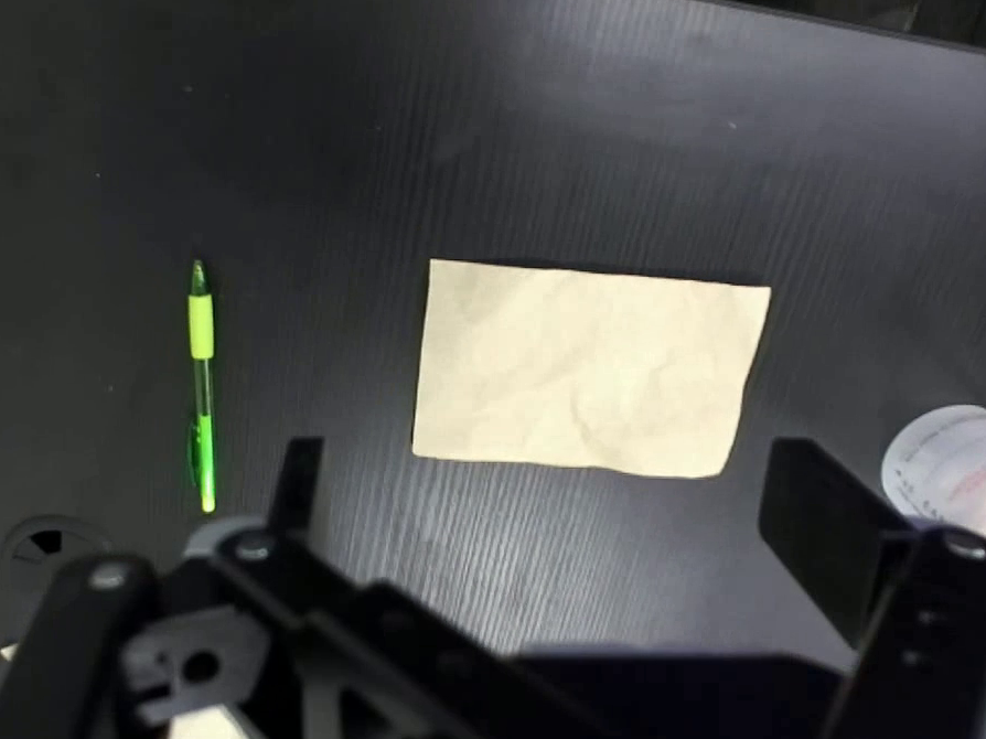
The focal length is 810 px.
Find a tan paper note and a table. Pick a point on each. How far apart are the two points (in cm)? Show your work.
Tan paper note: at (587, 368), depth ≈ 41.8 cm
Table: at (319, 340), depth ≈ 41.4 cm
Gap in the image plane ≈ 13.9 cm
Depth gap = 41.8 − 41.4 = 0.4 cm
Straight-line distance = √(gap in the image plane² + depth gap²) = √(13.9² + 0.4²) = 13.9 cm
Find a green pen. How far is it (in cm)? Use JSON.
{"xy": [205, 388], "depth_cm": 42.3}
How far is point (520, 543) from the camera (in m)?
0.461
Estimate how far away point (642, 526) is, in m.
0.455
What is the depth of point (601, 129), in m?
0.373
